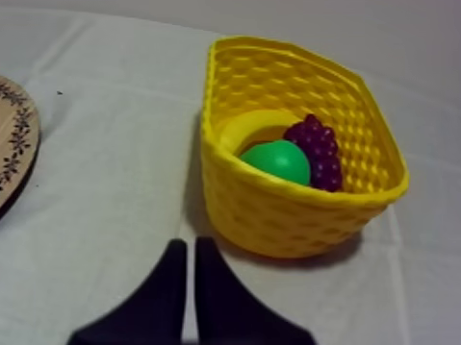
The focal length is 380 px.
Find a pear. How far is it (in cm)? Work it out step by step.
Pixel: (275, 161)
Edge pixels: (252, 146), (310, 170)
Size in the image = sqrt((310 - 252)^2 + (170 - 146)^2) = 63 px
Actual size ≈ 5.8 cm
Depth = focal length * actual size / size in the image = 380 * 5.8 / 63 = 35.0 cm
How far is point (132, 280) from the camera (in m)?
0.279
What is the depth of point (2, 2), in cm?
58.5
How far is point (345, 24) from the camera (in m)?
0.581
